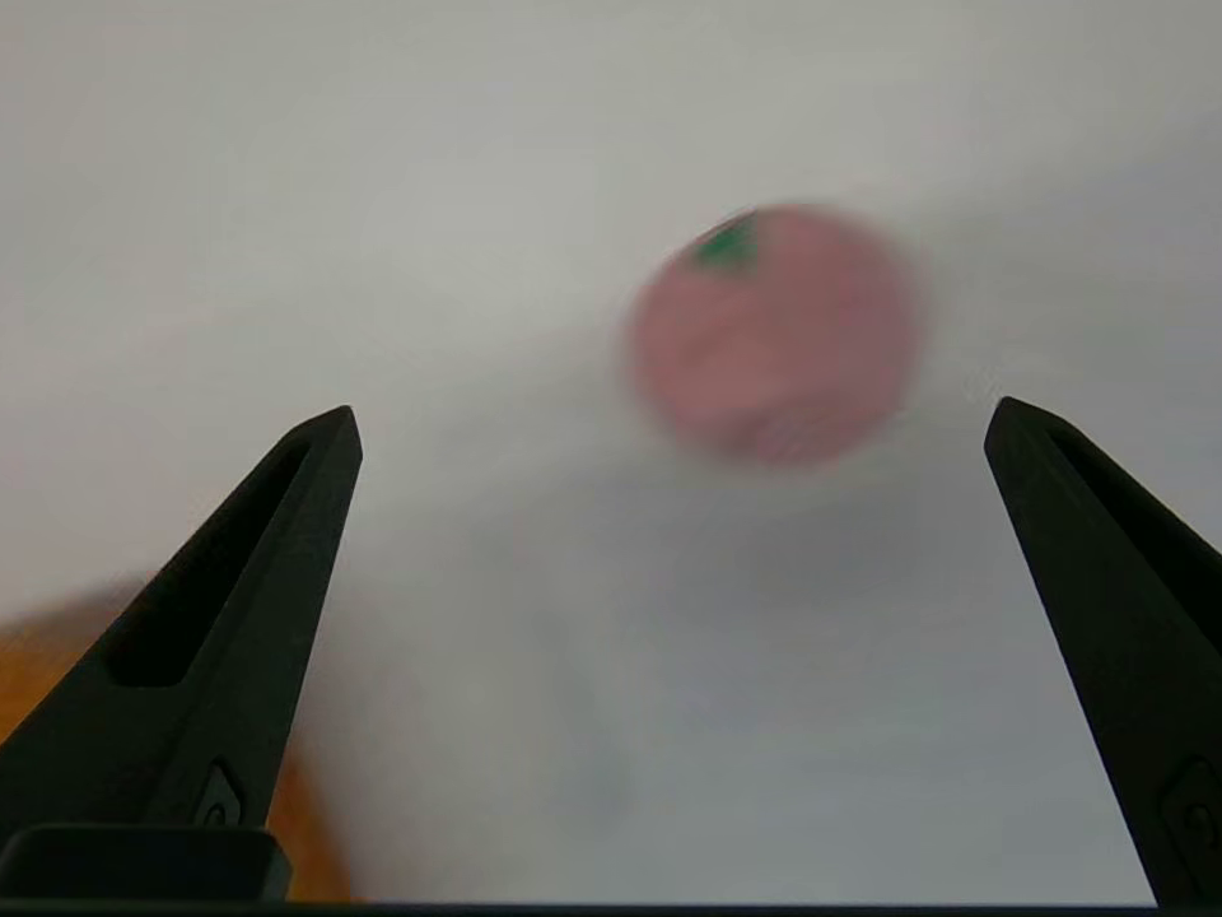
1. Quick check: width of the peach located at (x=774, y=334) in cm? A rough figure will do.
9 cm.
